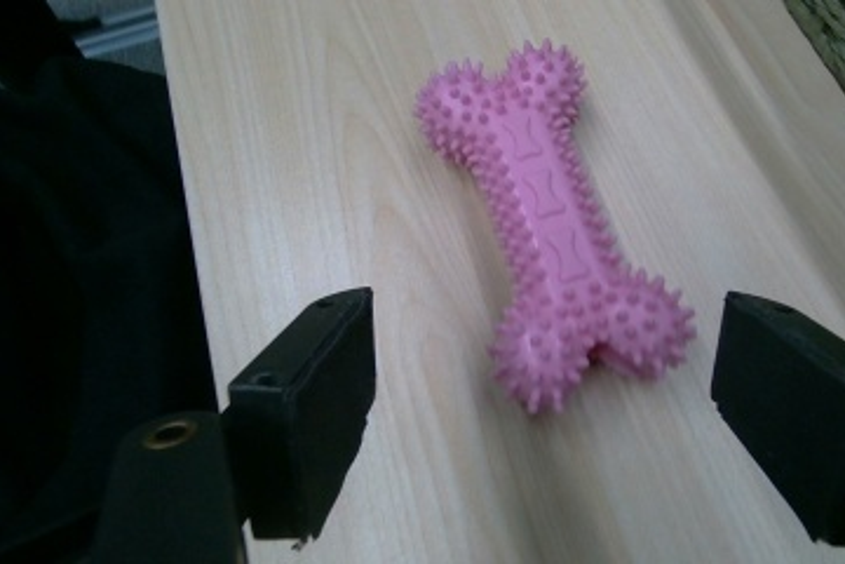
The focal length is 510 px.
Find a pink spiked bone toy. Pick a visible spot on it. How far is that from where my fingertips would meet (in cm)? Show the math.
Where the fingertips would meet: at (534, 311), depth: about 11.2 cm
Pink spiked bone toy: at (590, 311), depth: about 14.0 cm
Forward = object depth - fingertip depth = 14.0 - 11.2 = 2.8 cm
Right of the fingertips: about 1.7 cm
Down from the fingertips: about 0.2 cm
Straight-line distance = sqrt(forward^2 + right^2 + down^2) = sqrt(2.8^2 + 1.7^2 + 0.2^2) = 3.3 cm
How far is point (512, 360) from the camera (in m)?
0.139
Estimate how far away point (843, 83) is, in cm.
18.5
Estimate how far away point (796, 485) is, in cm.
7.5
